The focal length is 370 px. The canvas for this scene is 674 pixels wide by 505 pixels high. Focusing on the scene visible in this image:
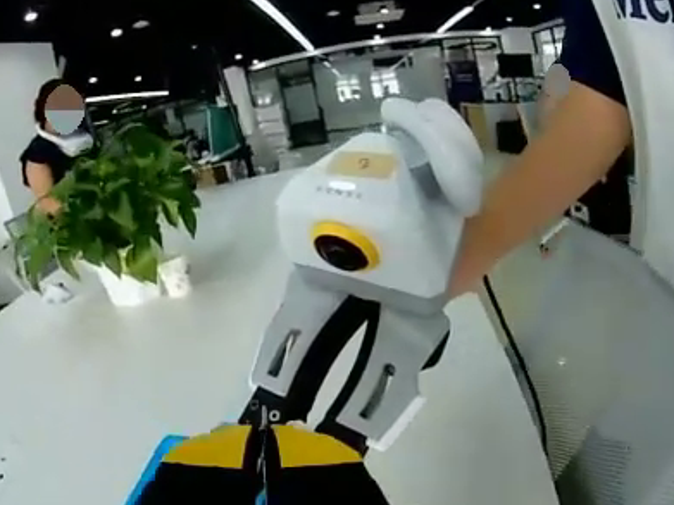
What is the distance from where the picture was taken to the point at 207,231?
1.027 meters

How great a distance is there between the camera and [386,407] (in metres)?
0.144

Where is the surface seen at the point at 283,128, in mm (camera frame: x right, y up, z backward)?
(-772, 1926, -5369)

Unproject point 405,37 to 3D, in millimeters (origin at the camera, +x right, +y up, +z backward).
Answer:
(1255, 3356, -4983)

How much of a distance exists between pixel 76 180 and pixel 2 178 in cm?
265.6

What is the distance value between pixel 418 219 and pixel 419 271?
0.021m

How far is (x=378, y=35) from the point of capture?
4965 mm

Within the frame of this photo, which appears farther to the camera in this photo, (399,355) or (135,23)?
(135,23)

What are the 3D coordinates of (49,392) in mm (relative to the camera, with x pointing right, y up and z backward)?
(-426, -218, -394)

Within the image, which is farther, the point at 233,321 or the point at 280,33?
the point at 280,33

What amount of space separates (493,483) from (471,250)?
0.206m

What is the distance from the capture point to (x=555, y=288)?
5.955ft

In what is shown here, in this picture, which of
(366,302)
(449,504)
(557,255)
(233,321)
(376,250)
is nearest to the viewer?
(376,250)

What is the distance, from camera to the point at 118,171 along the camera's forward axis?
0.541 m

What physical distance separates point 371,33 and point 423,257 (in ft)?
19.423

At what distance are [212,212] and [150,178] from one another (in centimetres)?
70.4

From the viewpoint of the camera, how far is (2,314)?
27.08 inches

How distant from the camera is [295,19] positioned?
4.408 m

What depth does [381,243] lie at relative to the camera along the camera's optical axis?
0.414ft

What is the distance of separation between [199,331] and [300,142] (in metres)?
5.259

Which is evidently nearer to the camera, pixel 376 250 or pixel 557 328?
pixel 376 250

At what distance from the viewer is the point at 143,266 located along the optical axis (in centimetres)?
55.5

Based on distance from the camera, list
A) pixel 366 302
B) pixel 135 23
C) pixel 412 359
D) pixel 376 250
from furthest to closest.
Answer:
pixel 135 23
pixel 366 302
pixel 412 359
pixel 376 250
